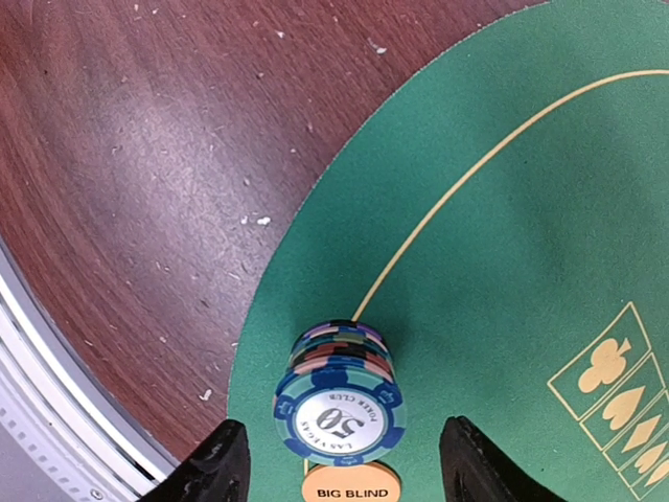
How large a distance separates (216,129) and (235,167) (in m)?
0.015

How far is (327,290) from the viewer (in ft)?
0.410

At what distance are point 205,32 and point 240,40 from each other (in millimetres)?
14

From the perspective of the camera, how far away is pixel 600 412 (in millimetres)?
141

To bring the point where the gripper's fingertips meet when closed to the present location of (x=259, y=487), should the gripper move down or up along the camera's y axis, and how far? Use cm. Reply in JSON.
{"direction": "down", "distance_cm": 7.0}

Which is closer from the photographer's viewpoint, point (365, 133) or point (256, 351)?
point (365, 133)

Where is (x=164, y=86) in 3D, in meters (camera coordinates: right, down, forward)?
(-0.064, -0.059, 0.110)

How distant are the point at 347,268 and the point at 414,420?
76 millimetres

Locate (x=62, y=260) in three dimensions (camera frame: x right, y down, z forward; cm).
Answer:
(-12.6, 0.6, 12.8)

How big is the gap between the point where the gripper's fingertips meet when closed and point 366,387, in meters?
0.018

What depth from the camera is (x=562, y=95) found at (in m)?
0.105

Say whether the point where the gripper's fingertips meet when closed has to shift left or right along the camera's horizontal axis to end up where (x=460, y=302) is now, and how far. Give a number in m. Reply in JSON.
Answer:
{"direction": "right", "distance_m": 0.043}

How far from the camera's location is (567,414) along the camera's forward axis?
140 millimetres

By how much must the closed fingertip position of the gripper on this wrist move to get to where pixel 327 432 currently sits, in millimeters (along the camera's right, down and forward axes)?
(-5, 0, 4)

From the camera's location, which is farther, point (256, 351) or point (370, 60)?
point (256, 351)

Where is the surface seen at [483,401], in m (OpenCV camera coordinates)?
(0.063, 0.067, 0.137)

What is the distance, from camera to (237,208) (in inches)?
4.75

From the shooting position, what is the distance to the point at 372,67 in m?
0.108

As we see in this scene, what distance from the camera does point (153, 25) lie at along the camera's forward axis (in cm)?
10.3

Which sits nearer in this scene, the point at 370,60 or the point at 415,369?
the point at 370,60

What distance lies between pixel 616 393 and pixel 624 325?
0.044m

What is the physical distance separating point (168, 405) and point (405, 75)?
17.1 centimetres

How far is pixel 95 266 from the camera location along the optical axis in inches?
5.03

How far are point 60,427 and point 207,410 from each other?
0.119 meters

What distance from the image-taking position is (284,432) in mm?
97
